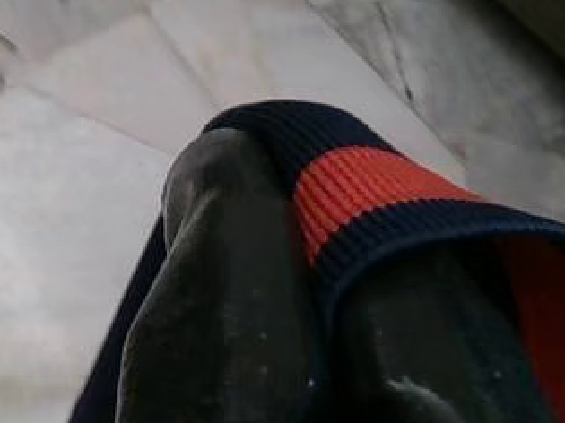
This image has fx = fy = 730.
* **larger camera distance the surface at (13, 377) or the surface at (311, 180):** The surface at (13, 377)
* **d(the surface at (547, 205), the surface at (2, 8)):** 31.3 inches
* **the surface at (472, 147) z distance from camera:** 40.9 inches
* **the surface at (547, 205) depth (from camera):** 39.8 inches
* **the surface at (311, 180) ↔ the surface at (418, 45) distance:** 43.4 inches
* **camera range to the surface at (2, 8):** 39.1 inches
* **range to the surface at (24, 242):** 32.3 inches
